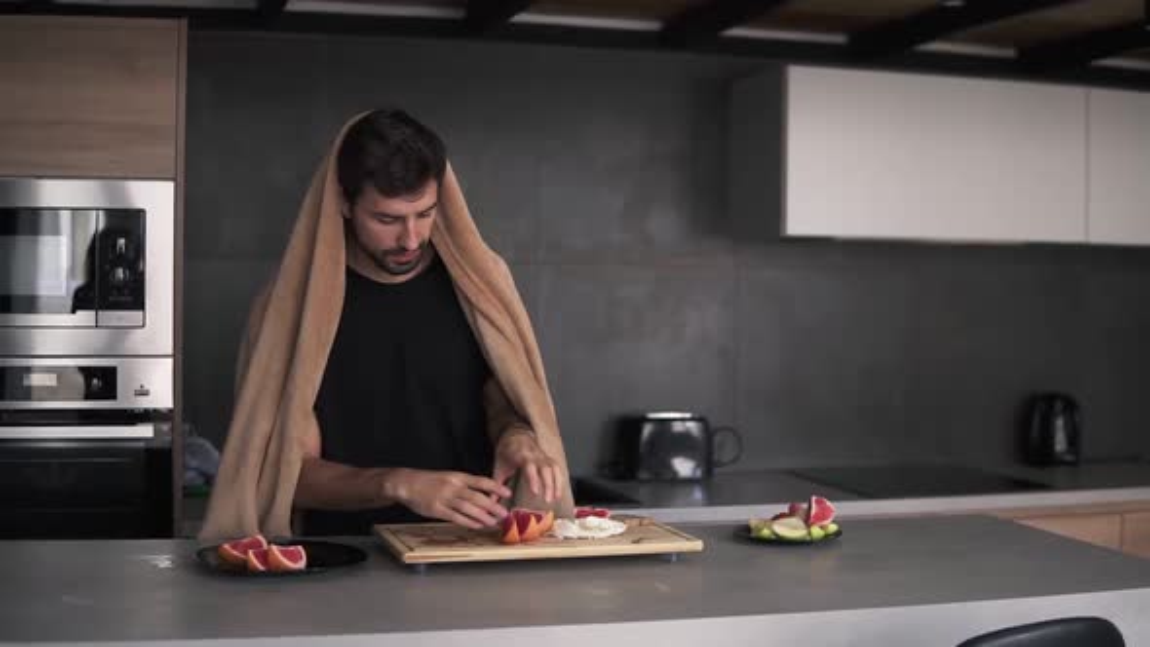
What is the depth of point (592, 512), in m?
2.436
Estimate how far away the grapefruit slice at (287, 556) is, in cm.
204.2
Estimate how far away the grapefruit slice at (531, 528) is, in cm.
218.8
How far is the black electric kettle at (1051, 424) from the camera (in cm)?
477.3
